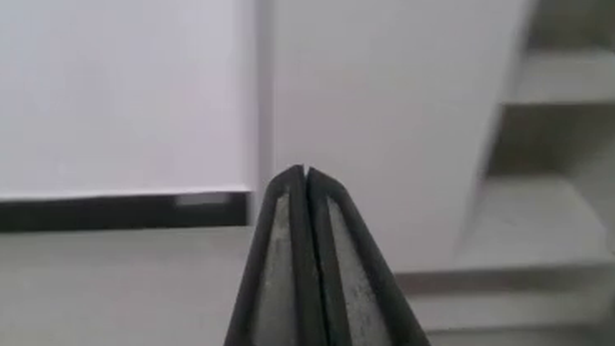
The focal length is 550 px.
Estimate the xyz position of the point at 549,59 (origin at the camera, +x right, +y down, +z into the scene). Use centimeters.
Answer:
(29.4, -13.8, 70.4)

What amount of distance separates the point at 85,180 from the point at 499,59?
595 mm

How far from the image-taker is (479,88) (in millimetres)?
536

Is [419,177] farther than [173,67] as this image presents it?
No

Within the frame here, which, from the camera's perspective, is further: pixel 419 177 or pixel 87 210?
pixel 87 210

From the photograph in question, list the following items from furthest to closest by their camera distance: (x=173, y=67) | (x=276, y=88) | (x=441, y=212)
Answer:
1. (x=173, y=67)
2. (x=441, y=212)
3. (x=276, y=88)

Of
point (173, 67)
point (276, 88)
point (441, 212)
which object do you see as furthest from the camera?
point (173, 67)

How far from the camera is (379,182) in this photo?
0.583 meters

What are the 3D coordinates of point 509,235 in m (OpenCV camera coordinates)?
(0.257, 0.081, 0.721)

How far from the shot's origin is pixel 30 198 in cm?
80.1

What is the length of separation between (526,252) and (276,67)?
412 mm

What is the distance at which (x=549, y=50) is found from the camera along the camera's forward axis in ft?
2.389

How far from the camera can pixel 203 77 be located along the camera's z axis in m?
0.749

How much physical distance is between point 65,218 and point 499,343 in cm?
66.7

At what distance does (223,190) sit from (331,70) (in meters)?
0.397

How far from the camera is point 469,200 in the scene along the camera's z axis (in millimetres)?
617

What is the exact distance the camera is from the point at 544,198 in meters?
0.772

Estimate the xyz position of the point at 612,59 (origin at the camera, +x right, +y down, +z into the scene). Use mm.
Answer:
(371, -138, 708)

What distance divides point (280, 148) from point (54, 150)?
1.363 feet

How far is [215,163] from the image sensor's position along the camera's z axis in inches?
32.46

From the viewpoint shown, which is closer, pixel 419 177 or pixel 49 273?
pixel 419 177

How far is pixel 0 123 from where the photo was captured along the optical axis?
2.423 feet

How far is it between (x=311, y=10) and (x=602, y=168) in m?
0.472
